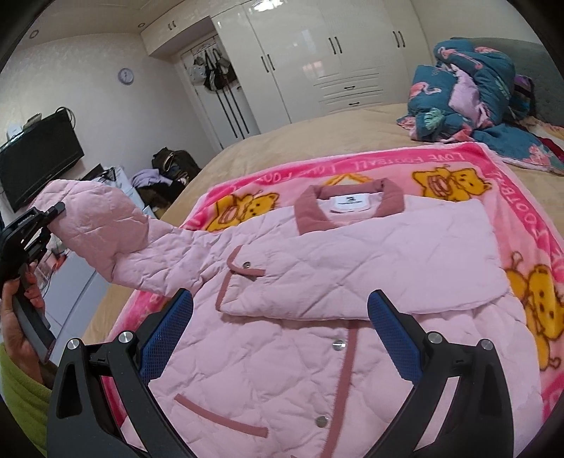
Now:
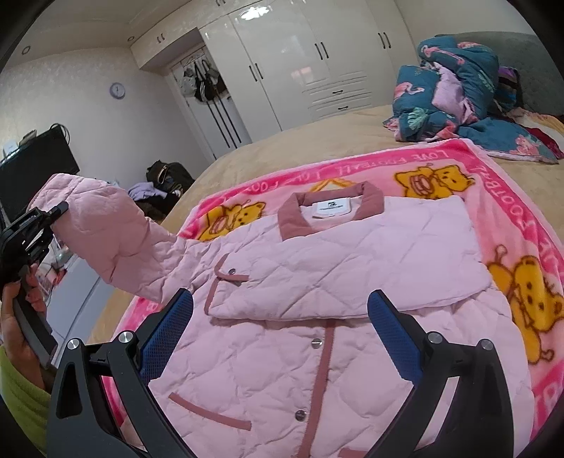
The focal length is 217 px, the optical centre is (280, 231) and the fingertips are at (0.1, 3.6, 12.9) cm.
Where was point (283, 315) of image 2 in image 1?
[304, 314]
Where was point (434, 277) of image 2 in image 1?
[459, 280]
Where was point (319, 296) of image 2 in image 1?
[344, 295]
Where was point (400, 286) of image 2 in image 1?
[426, 288]
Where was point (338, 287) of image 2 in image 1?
[363, 287]
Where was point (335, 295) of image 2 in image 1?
[360, 295]
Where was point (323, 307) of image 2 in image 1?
[348, 307]
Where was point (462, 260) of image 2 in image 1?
[484, 265]
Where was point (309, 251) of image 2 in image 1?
[331, 247]
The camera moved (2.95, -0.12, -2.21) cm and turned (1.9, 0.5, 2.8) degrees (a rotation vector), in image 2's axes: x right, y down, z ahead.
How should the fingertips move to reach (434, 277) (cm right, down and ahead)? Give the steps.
In image 1: (459, 280)
Lens distortion: too large to triangulate
Depth by eye: about 22.1 cm
Right of the camera: about 19.7 cm
Down from the camera: about 5.9 cm
From the fingertips = (right, down, depth) - fingertips = (19.7, 5.9, 22.1) - (0.1, 3.6, 12.9) = (19.6, 2.3, 9.2) cm
Between the fingers? no
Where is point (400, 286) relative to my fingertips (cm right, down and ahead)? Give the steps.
In image 1: (426, 288)
Lens distortion: too large to triangulate
Depth by eye: about 23.2 cm
Right of the camera: about 14.9 cm
Down from the camera: about 6.8 cm
From the fingertips = (right, down, depth) - fingertips = (14.9, 6.8, 23.2) - (0.1, 3.6, 12.9) = (14.8, 3.2, 10.3) cm
Between the fingers? no
